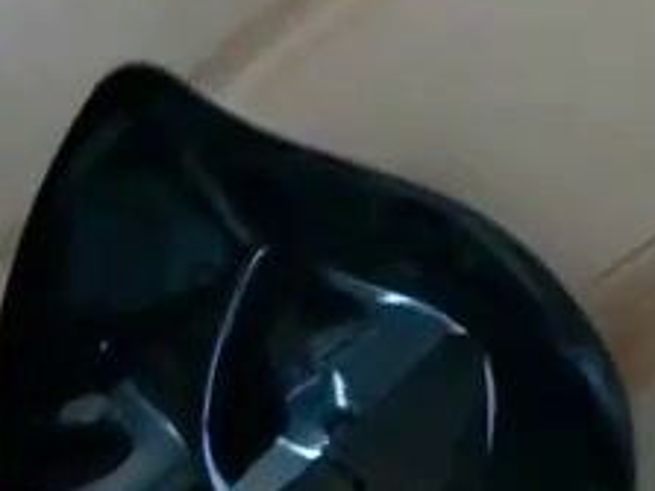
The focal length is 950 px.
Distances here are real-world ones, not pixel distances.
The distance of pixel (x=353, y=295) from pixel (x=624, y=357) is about 0.04 m.
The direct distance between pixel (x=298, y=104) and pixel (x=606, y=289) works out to 0.05 m.
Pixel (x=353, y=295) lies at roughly 0.13 m from the camera.
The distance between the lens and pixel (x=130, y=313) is 0.14 m.
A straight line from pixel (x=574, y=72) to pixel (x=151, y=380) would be 0.07 m long.
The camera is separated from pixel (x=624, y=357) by 0.14 m.
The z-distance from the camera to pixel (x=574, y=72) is 0.13 m.
